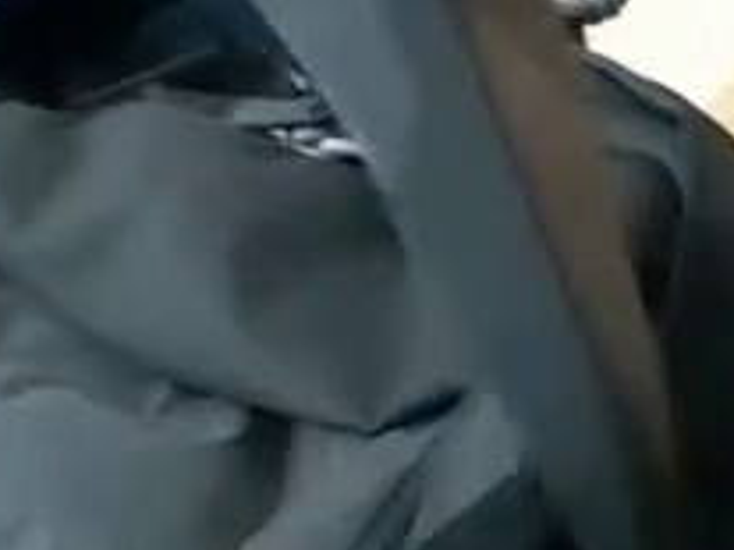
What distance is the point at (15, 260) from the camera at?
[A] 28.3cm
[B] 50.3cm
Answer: A
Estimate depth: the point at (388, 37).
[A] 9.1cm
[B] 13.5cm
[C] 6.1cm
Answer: A
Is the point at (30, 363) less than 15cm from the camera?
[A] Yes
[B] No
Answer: B
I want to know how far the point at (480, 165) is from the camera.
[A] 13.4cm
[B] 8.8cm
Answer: B
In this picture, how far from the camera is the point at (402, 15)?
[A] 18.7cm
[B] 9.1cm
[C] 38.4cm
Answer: B
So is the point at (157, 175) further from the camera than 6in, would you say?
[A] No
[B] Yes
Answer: B
